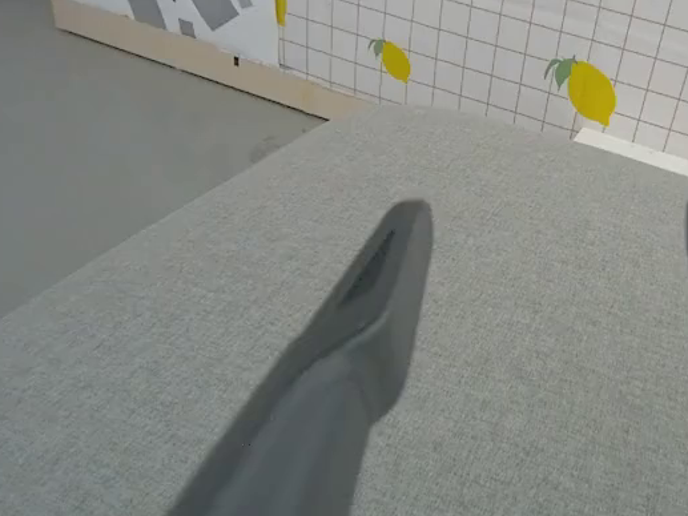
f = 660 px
Along the camera's viewing axis, the surface at (45,443) is 27.7cm out.
Between the surface at (552,254) and the surface at (24,123), the lens is nearest to the surface at (552,254).
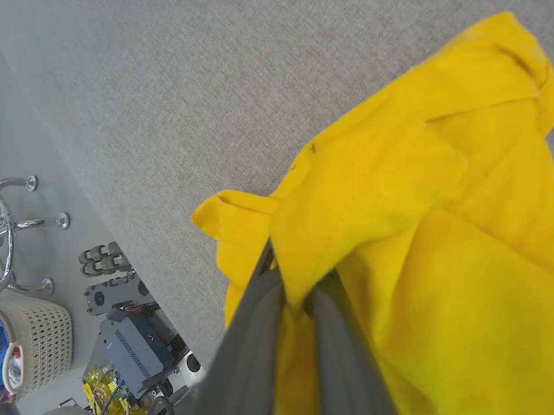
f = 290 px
Along the camera's viewing axis, the surface at (210,261) is 16.9cm out.
Between the surface at (142,36) and the surface at (406,63), the lens is nearest to the surface at (406,63).
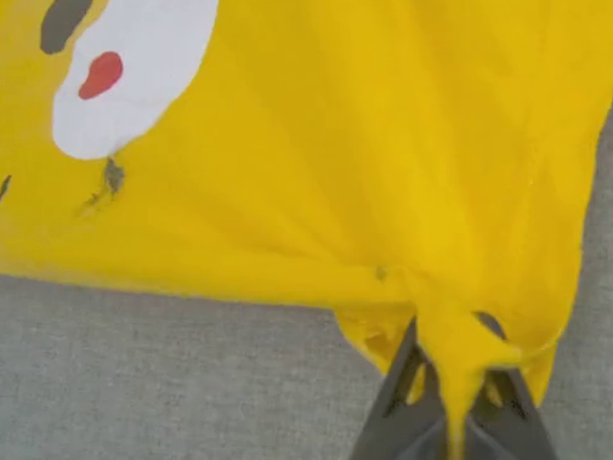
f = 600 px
Along the camera's viewing axis, the surface at (57,409) is 20.2cm out.
Between the surface at (541,310) and the surface at (52,119), the lens is nearest to the surface at (541,310).
